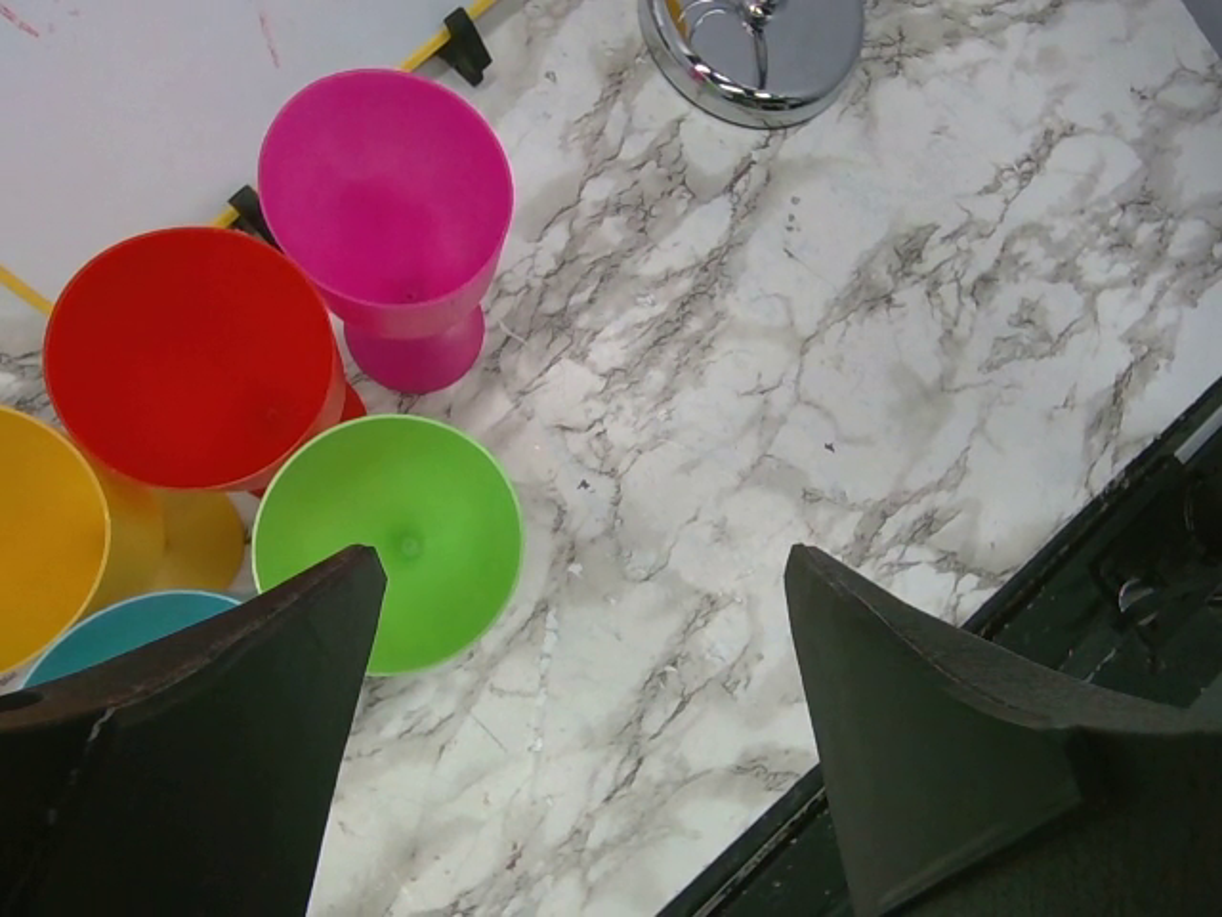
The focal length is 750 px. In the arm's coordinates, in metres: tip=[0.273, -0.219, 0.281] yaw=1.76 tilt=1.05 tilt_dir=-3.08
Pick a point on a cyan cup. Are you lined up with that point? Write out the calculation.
Cyan cup: pixel (121, 629)
Going straight down, the gripper lands at: (498, 579)
Gap right in the picture ≈ -0.128 m
Gap up in the picture ≈ -0.017 m
Picture right, in the arm's axes = (cos(yaw), sin(yaw)) = (cos(1.76), sin(1.76)) = (-0.188, 0.982)
Picture up, in the arm's axes = (-sin(yaw), cos(yaw)) = (-0.982, -0.188)
Move = gap right * picture right + gap up * picture up = -0.128 * (-0.188, 0.982) + (-0.017) * (-0.982, -0.188) = (0.041, -0.122) m
Target = tip + move = (0.273, -0.219) + (0.041, -0.122) = (0.314, -0.341) m
Distance to move = sqrt(0.041^2 + (-0.122)^2) = 0.129 m
Lined up (within 0.02 m)? 0.129 >= 0.02, so no
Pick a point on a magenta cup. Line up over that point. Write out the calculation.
Magenta cup: pixel (384, 172)
Going straight down, the gripper lands at: (498, 579)
Gap right in the picture ≈ -0.057 m
Gap up in the picture ≈ 0.160 m
Picture right, in the arm's axes = (cos(yaw), sin(yaw)) = (cos(1.76), sin(1.76)) = (-0.188, 0.982)
Picture up, in the arm's axes = (-sin(yaw), cos(yaw)) = (-0.982, -0.188)
Move = gap right * picture right + gap up * picture up = -0.057 * (-0.188, 0.982) + 0.160 * (-0.982, -0.188) = (-0.146, -0.086) m
Target = tip + move = (0.273, -0.219) + (-0.146, -0.086) = (0.127, -0.305) m
Distance to move = sqrt((-0.146)^2 + (-0.086)^2) = 0.169 m
Lined up before the move (within 0.02 m)? 0.169 >= 0.02, so no
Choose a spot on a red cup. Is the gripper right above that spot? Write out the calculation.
Red cup: pixel (193, 363)
Going straight down, the gripper lands at: (498, 579)
Gap right in the picture ≈ -0.122 m
Gap up in the picture ≈ 0.078 m
Picture right, in the arm's axes = (cos(yaw), sin(yaw)) = (cos(1.76), sin(1.76)) = (-0.188, 0.982)
Picture up, in the arm's axes = (-sin(yaw), cos(yaw)) = (-0.982, -0.188)
Move = gap right * picture right + gap up * picture up = -0.122 * (-0.188, 0.982) + 0.078 * (-0.982, -0.188) = (-0.054, -0.134) m
Target = tip + move = (0.273, -0.219) + (-0.054, -0.134) = (0.219, -0.353) m
Distance to move = sqrt((-0.054)^2 + (-0.134)^2) = 0.144 m
Lined up (within 0.02 m)? 0.144 >= 0.02, so no
